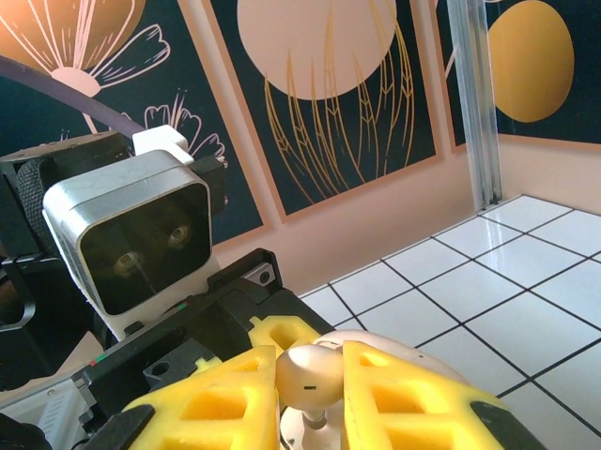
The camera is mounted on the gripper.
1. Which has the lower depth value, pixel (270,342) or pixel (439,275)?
Pixel (270,342)
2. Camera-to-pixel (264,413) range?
2.4 inches
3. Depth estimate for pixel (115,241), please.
4.1 inches
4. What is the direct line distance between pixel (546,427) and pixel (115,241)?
15.0 inches
